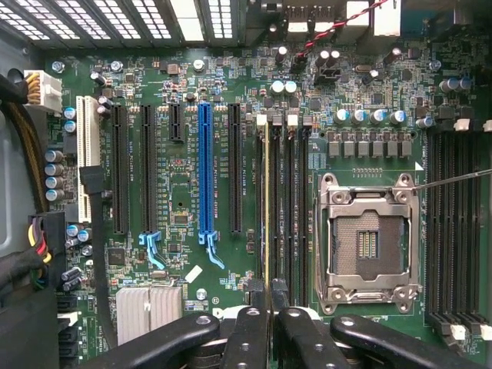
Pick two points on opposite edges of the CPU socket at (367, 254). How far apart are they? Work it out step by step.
True size ≈ 8.4 cm
Opposite edges: (367, 187), (368, 303)
Apparent size = √((368 - 367)² + (303 - 187)²) = 116 px
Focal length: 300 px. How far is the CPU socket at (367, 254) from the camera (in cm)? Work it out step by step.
Depth = focal length · true size / apparent size = 300 · 8.4 / 116 = 21.7 cm
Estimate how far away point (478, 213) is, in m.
0.218
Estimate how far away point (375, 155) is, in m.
0.213
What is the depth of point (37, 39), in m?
0.199
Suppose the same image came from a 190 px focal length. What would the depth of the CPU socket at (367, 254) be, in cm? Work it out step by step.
Depth = focal length · true size / apparent size = 190 · 8.4 / 116 = 13.8 cm
